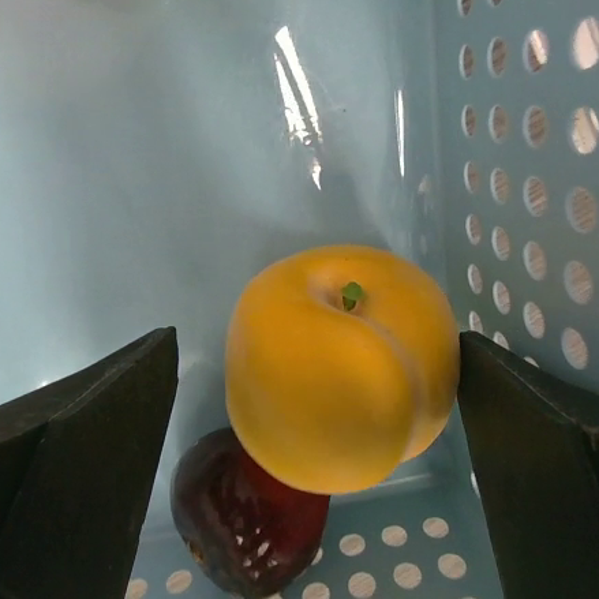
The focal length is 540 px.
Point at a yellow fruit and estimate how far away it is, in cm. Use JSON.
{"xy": [339, 393], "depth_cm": 11.4}
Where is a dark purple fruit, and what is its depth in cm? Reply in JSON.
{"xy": [251, 530], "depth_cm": 14.7}
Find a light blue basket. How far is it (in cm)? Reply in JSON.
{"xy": [135, 122], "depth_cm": 14.8}
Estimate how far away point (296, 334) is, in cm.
11.8
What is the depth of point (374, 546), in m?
0.18
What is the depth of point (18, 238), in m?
0.15
